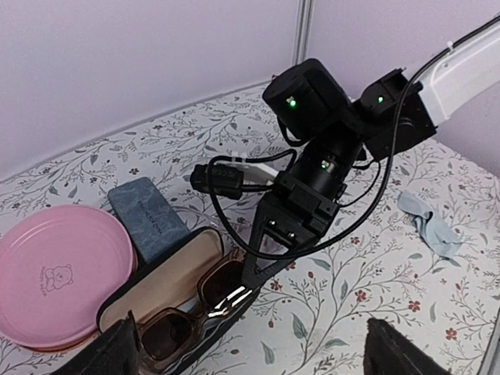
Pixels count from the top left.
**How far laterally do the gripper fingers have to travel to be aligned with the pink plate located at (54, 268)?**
From here, 23.5 centimetres left.

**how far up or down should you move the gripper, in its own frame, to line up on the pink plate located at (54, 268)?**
It's 13.5 centimetres down in the gripper's frame.

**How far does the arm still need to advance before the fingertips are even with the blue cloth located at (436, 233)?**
Estimated 27.5 centimetres.

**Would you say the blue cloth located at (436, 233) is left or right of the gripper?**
Right, no doubt.

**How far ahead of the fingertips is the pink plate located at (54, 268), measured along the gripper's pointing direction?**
Approximately 16.8 centimetres.

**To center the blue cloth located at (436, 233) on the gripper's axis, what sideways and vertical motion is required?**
It's 28.8 centimetres right and 15.8 centimetres down in the gripper's frame.

